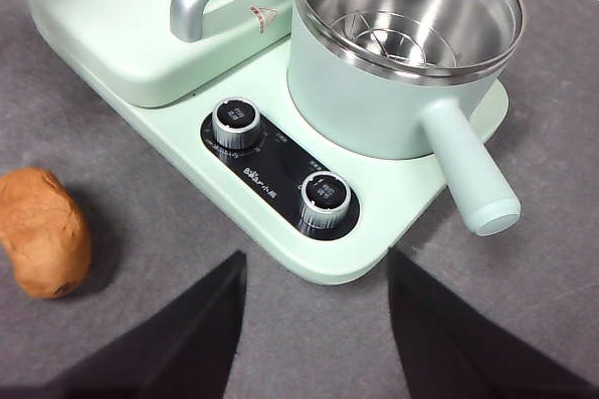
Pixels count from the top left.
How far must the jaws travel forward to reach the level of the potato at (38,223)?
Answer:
14.6 cm
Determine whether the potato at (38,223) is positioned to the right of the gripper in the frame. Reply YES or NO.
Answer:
NO
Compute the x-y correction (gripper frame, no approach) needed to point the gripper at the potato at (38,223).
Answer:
17.3 cm to the left / 7.0 cm down
